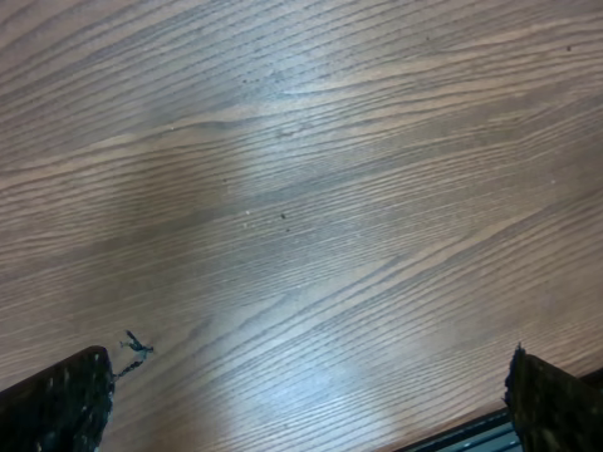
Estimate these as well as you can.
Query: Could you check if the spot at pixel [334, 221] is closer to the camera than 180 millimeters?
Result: No.
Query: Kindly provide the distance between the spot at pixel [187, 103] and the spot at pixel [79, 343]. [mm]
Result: Approximately 216 millimeters.
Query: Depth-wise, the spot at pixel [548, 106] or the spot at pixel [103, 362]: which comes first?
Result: The spot at pixel [103, 362].
